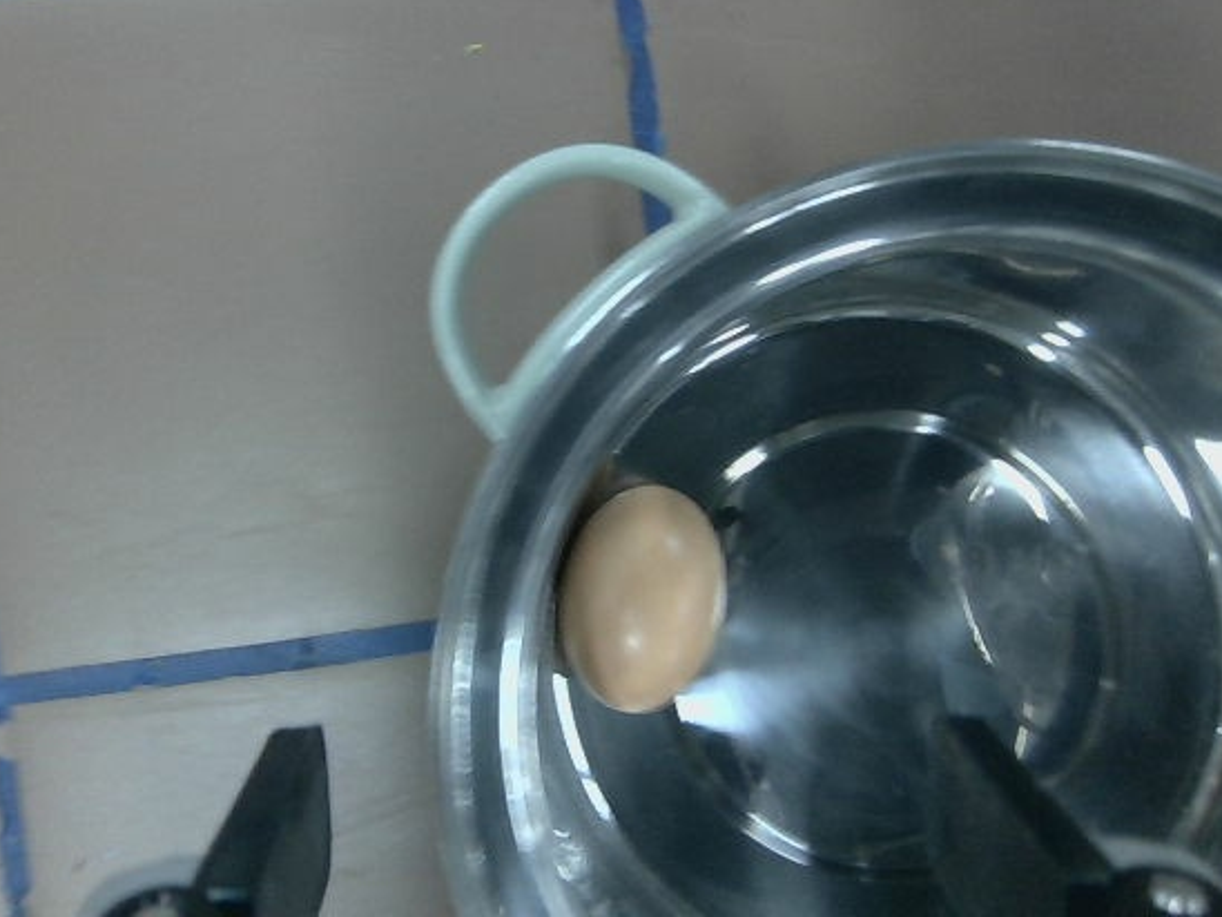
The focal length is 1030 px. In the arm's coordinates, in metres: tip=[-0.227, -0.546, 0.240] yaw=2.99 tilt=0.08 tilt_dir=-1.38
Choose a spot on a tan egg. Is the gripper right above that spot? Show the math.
Tan egg: pixel (641, 583)
Spot straight below the gripper: (598, 579)
Error right in the picture ~ 0.011 m
Error up in the picture ~ -0.001 m
Picture right, in the arm's axes = (cos(yaw), sin(yaw)) = (cos(2.99), sin(2.99)) = (-0.989, 0.151)
Picture up, in the arm's axes = (-sin(yaw), cos(yaw)) = (-0.151, -0.989)
Move = error right * picture right + error up * picture up = 0.011 * (-0.989, 0.151) + (-0.001) * (-0.151, -0.989) = (-0.011, 0.003) m
Target = tip + move = (-0.227, -0.546) + (-0.011, 0.003) = (-0.238, -0.543) m
Distance to move = sqrt((-0.011)**2 + 0.003**2) = 0.011 m
Lined up (within 0.02 m)? 0.011 < 0.02, so yes
